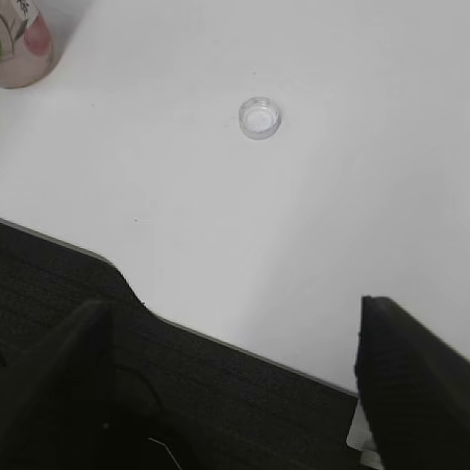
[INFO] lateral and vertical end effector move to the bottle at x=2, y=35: 152 millimetres left and 49 millimetres up
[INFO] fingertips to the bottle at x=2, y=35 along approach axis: 274 millimetres
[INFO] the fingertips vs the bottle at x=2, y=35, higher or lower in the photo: lower
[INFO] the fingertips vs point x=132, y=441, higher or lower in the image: higher
